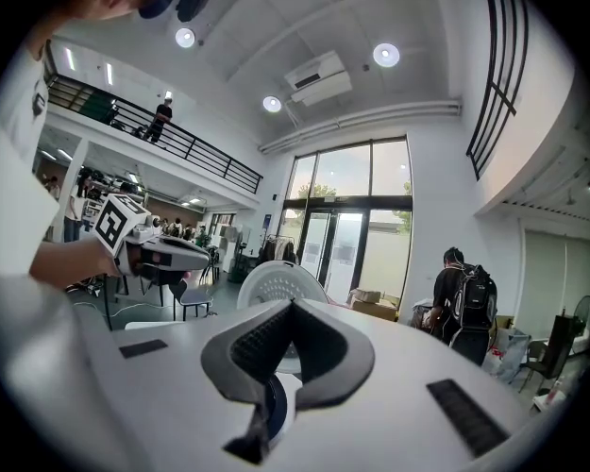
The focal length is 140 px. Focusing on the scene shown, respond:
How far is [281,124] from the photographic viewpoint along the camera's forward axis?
12.697 ft

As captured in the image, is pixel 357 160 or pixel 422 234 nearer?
pixel 422 234

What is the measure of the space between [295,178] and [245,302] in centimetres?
474.7

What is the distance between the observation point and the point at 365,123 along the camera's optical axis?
2.684 meters

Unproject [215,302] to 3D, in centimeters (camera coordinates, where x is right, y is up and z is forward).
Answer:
(-145.2, -123.3, 230.9)

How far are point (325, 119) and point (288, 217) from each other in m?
3.104

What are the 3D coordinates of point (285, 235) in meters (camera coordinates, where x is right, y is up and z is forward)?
(-0.284, 0.014, 4.274)

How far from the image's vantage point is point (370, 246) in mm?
2831

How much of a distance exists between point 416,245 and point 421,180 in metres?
1.300

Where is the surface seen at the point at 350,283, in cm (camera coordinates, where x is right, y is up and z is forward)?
(120.4, -103.9, 291.4)

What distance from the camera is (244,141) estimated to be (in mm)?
4174

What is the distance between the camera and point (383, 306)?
143.2cm

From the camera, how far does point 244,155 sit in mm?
4358

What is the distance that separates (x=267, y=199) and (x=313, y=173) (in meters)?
1.750

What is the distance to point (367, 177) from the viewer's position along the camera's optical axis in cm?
311.2

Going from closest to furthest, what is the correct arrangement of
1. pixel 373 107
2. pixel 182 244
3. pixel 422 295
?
1. pixel 182 244
2. pixel 422 295
3. pixel 373 107

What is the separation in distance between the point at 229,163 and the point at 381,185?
14.430ft

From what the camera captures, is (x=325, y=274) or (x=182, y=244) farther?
(x=325, y=274)

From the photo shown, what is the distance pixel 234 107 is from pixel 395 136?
14.895 ft

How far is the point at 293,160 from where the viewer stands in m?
4.651

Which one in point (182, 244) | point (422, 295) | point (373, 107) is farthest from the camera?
point (373, 107)

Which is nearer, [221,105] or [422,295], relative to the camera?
[422,295]

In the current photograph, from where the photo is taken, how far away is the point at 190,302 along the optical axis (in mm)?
1317
